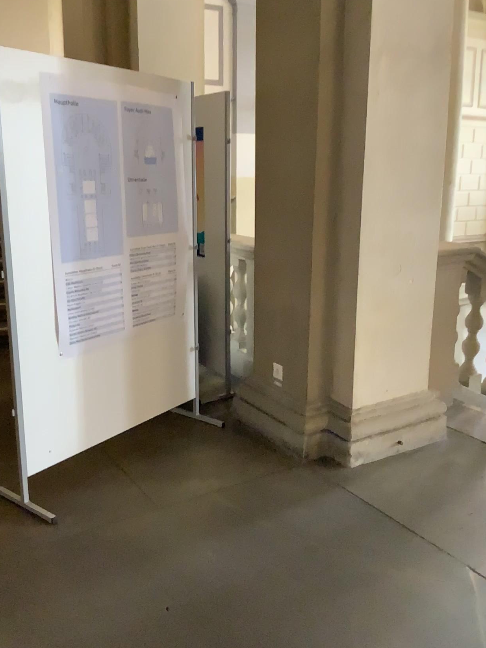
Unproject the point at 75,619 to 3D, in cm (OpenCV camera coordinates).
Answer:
(-56, 99, 212)

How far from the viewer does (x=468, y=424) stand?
12.1 ft

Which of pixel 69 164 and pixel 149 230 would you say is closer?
pixel 69 164

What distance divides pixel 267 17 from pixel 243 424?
7.37ft

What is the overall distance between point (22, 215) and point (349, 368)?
1.73 m

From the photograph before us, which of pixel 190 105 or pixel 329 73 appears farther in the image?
pixel 190 105

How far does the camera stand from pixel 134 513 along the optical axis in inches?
109

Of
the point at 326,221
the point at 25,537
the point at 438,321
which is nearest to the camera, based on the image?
the point at 25,537

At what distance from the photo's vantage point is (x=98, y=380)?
311cm

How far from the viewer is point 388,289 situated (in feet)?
10.6

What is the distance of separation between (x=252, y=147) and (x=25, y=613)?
254cm

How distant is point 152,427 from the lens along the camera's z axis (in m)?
3.61

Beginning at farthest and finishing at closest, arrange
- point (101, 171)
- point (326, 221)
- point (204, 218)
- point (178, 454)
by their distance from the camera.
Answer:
1. point (204, 218)
2. point (178, 454)
3. point (326, 221)
4. point (101, 171)

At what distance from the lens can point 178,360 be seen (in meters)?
3.61

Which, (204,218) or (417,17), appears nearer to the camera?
(417,17)

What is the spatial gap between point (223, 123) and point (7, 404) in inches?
88.1

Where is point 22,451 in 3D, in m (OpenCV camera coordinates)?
(-0.97, 0.56, 2.77)

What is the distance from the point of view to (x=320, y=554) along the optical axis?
8.12 ft

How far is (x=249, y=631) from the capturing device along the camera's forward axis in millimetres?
2066

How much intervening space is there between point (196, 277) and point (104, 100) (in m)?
1.54

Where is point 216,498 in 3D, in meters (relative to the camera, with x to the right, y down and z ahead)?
(-0.12, 0.80, 2.90)

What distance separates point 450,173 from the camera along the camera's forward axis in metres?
3.32

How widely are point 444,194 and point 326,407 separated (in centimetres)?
129
